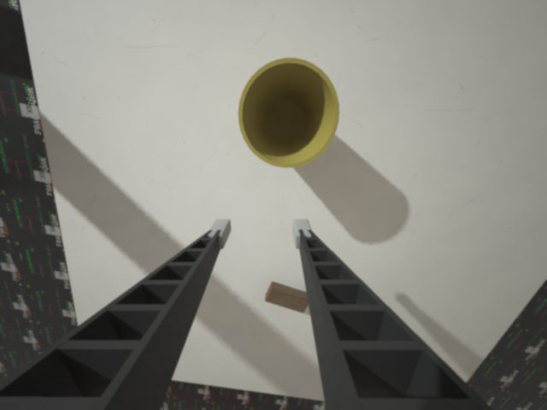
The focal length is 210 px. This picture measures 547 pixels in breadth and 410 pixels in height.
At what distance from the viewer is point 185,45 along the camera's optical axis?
215 millimetres

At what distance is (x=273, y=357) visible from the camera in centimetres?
37.0

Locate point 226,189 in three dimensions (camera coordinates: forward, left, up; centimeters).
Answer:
(26.6, 6.1, 2.0)

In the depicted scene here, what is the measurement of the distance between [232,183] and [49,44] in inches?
9.25

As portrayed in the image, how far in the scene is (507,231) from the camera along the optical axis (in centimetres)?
28.0

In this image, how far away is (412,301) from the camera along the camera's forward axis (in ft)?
1.059

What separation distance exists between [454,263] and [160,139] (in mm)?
432

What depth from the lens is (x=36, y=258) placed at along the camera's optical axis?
1.070 metres

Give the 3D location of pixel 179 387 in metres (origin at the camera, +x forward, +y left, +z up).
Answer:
(1.404, 0.637, -1.243)

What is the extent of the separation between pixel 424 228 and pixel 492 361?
1.782 meters

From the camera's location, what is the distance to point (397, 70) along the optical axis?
8.63 inches

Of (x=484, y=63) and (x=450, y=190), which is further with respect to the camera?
(x=450, y=190)

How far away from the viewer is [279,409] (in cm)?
147.0

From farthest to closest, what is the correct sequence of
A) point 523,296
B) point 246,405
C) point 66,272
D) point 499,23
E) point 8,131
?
point 246,405, point 66,272, point 8,131, point 523,296, point 499,23

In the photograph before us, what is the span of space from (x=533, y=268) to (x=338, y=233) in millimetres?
292

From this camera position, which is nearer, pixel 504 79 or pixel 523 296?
pixel 504 79

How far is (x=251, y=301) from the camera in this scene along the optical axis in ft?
1.074
